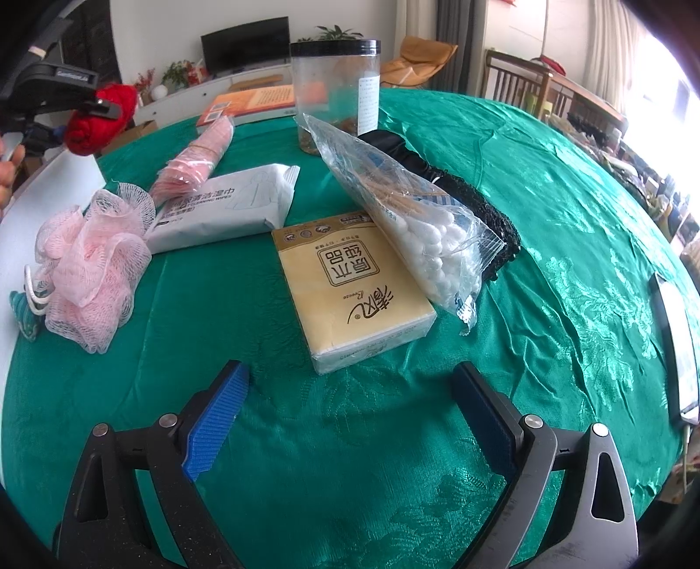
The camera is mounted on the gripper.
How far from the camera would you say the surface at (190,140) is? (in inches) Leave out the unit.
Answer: 12.4
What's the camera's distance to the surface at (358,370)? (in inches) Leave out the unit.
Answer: 4.6
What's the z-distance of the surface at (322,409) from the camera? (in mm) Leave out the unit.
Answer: 106
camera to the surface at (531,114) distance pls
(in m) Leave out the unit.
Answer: 1.265
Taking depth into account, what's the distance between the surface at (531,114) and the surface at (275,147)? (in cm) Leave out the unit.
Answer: 203.8
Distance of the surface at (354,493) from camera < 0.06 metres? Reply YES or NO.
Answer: NO
